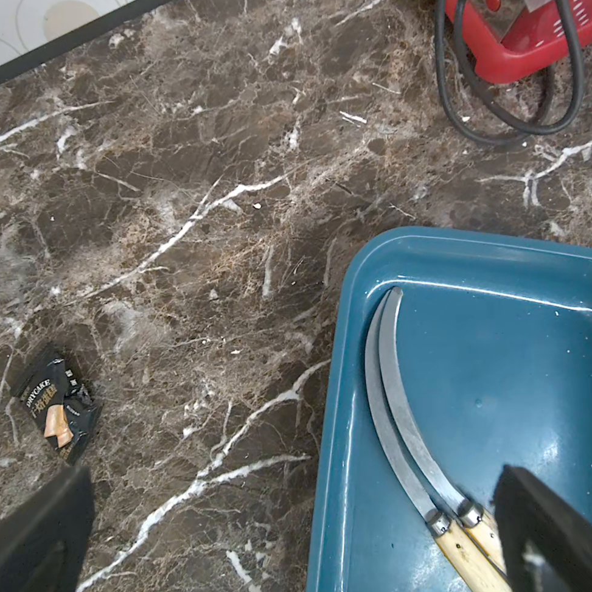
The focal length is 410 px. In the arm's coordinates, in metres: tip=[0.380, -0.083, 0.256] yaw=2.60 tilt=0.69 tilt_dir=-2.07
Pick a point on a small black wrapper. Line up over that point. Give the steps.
Small black wrapper: at (58, 410)
Going straight down, the gripper lands at: (305, 392)
Offset right in the image: about -0.191 m
Offset up in the image: about -0.011 m
Image right, in the arm's axes = (cos(yaw), sin(yaw)) = (cos(2.60), sin(2.60)) = (-0.857, 0.516)
Image up, in the arm's axes = (-sin(yaw), cos(yaw)) = (-0.516, -0.857)
Move = offset right * image right + offset up * image up = -0.191 * (-0.857, 0.516) + (-0.011) * (-0.516, -0.857) = (0.169, -0.089) m
Target = tip + move = (0.380, -0.083) + (0.169, -0.089) = (0.549, -0.172) m
Distance to move = sqrt(0.169^2 + (-0.089)^2) = 0.191 m
Lined up already (within 0.02 m)? 0.191 >= 0.02, so no
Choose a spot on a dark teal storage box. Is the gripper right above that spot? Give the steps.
Dark teal storage box: at (539, 364)
Going straight down, the gripper lands at: (305, 392)
Offset right in the image: about 0.190 m
Offset up in the image: about 0.021 m
Image right, in the arm's axes = (cos(yaw), sin(yaw)) = (cos(2.60), sin(2.60)) = (-0.857, 0.516)
Image up, in the arm's axes = (-sin(yaw), cos(yaw)) = (-0.516, -0.857)
Move = offset right * image right + offset up * image up = 0.190 * (-0.857, 0.516) + 0.021 * (-0.516, -0.857) = (-0.174, 0.080) m
Target = tip + move = (0.380, -0.083) + (-0.174, 0.080) = (0.206, -0.003) m
Distance to move = sqrt((-0.174)^2 + 0.080^2) = 0.192 m
Lined up (within 0.02 m)? 0.192 >= 0.02, so no
